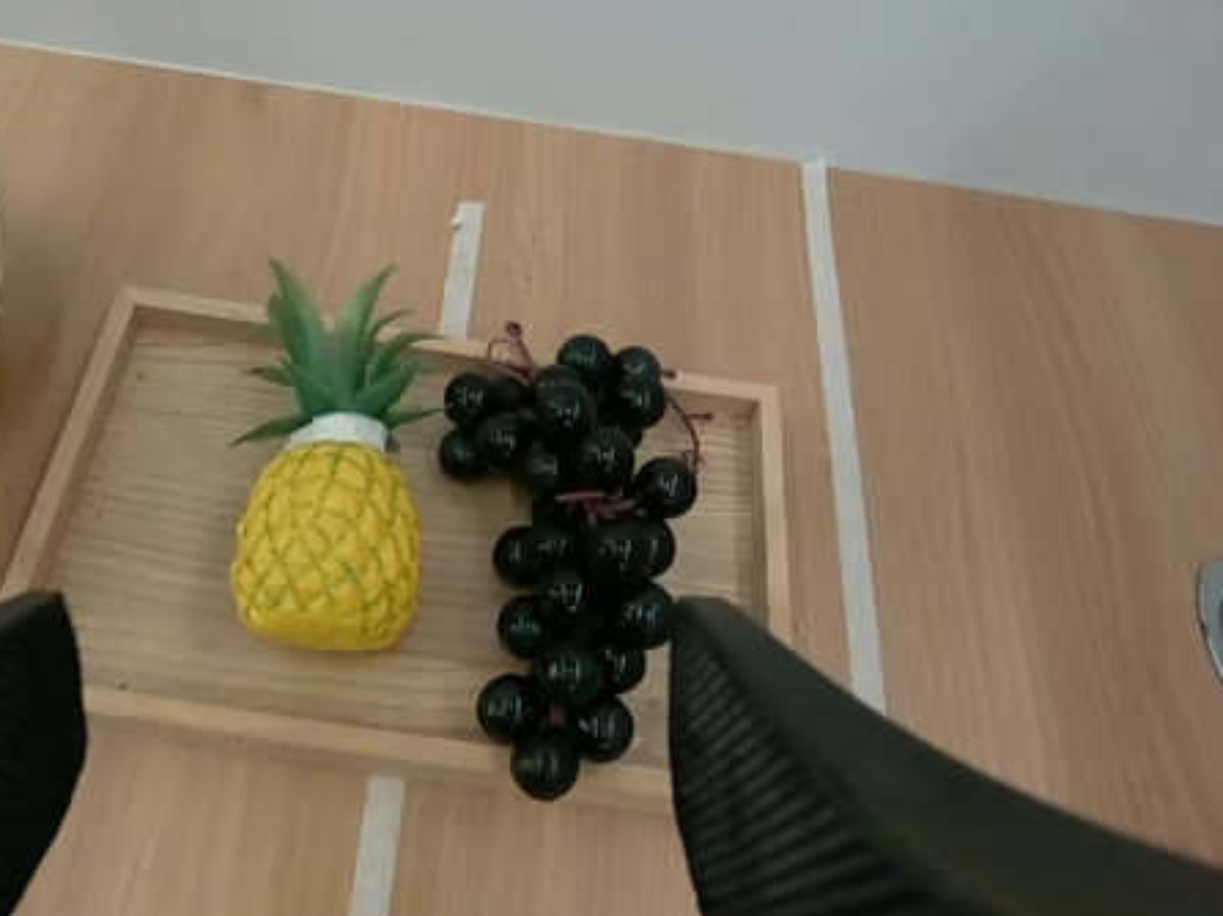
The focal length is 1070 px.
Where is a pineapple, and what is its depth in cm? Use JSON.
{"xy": [327, 569], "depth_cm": 31.4}
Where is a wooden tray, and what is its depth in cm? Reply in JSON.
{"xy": [143, 492], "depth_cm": 38.1}
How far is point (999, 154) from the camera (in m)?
0.510
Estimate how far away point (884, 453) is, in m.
0.434
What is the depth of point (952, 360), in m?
0.465
